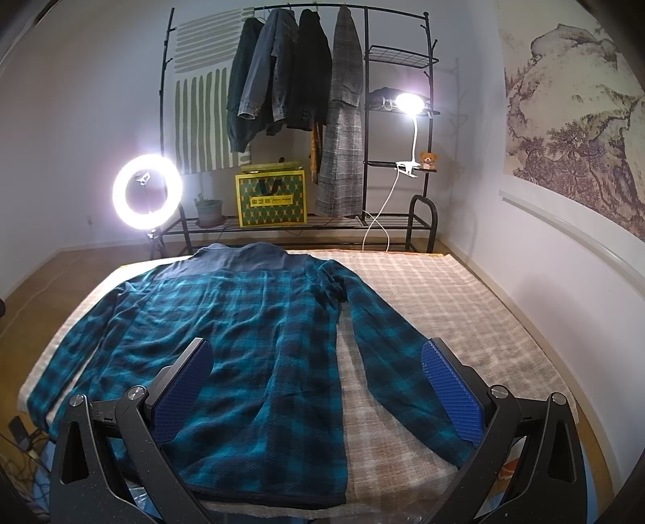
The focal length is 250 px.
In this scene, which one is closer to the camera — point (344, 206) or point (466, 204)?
point (344, 206)

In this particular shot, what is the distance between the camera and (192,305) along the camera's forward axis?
0.489 m

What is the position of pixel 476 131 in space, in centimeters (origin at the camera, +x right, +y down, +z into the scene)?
(97.0, -83.0, 110.3)

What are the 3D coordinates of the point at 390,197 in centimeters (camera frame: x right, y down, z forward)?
(50.5, -48.1, 159.8)

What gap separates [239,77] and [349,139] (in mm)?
536

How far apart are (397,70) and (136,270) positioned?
1825 mm

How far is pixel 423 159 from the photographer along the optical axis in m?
1.083

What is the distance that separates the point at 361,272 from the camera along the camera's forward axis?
2.093 feet

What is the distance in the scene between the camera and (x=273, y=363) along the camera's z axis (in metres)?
0.359

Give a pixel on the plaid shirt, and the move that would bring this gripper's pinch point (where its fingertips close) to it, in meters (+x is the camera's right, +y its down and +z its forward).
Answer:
(241, 322), offset (-0.144, 0.067, 0.313)

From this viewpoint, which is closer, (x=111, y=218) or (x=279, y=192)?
(x=279, y=192)

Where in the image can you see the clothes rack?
(366, 80)

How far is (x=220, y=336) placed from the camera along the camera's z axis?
408 mm

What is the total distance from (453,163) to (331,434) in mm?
1811

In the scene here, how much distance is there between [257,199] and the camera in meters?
1.123

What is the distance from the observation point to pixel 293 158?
1.332m

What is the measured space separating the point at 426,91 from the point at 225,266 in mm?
1662

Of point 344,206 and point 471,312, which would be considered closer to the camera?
point 471,312

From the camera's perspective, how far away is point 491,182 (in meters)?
1.058

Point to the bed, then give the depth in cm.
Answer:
[463,306], 50.5 cm
